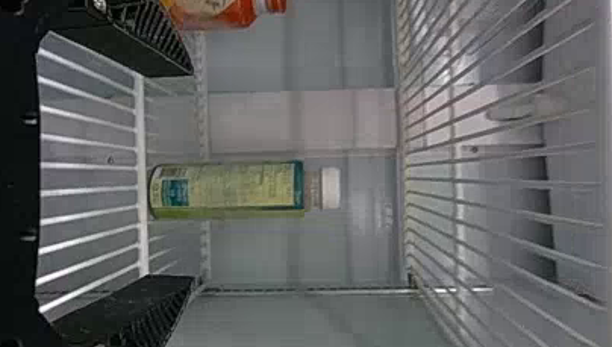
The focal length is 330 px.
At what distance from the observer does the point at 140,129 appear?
0.30m

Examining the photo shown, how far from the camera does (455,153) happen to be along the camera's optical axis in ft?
0.92

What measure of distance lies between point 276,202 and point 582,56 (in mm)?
390

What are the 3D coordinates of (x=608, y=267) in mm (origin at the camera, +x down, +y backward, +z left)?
(35, -119, -113)

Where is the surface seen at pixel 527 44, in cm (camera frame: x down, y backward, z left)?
(-17.9, -44.3, -30.8)

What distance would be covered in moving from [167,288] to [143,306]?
0.03 metres

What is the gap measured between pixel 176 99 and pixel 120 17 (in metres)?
0.36

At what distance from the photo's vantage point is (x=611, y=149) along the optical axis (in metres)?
0.12

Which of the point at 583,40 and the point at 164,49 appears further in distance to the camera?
the point at 583,40

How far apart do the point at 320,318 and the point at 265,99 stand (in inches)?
11.55

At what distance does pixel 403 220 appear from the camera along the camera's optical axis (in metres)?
0.45

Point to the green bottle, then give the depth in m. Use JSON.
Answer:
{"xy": [232, 190], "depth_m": 0.299}

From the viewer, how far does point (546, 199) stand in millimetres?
449

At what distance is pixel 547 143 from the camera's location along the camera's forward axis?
42.9 cm

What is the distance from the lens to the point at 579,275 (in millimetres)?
390

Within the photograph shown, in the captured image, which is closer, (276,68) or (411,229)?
(411,229)

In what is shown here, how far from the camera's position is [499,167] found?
457mm
